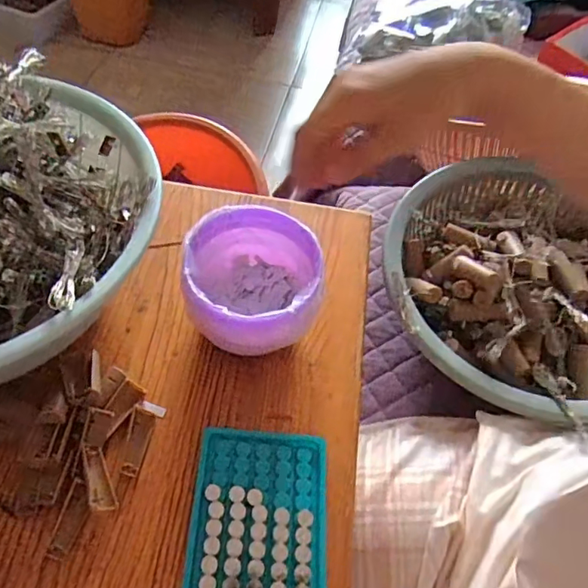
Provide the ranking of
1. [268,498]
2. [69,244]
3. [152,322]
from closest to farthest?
[69,244] → [268,498] → [152,322]

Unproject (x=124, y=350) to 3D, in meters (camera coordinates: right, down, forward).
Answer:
(-0.148, 0.049, 0.438)

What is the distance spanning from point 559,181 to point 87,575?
43.4 cm

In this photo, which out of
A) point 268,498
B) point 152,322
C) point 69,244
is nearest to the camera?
point 69,244

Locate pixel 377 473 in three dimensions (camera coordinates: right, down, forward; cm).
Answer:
(6.6, 14.4, 42.3)

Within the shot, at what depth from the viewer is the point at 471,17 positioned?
850 millimetres

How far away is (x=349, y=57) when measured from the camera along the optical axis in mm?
880

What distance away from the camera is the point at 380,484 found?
0.415 m

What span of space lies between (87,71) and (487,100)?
155.4 cm

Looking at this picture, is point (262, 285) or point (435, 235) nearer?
point (262, 285)

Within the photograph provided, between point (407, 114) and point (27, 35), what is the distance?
65.10 inches

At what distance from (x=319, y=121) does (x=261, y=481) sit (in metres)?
0.260

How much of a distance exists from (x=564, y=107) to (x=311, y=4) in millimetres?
1980

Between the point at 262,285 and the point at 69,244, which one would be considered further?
the point at 262,285

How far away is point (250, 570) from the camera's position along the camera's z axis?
352 millimetres

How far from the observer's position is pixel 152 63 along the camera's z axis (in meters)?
1.531

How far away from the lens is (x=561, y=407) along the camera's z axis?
1.438ft

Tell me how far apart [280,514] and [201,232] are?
22.0cm

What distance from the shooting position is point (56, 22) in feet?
4.905

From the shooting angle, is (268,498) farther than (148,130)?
No

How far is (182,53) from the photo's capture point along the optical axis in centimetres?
152.6

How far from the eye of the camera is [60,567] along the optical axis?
34.1 cm

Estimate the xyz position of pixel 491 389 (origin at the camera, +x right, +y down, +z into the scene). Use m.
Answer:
(0.163, 0.079, 0.443)
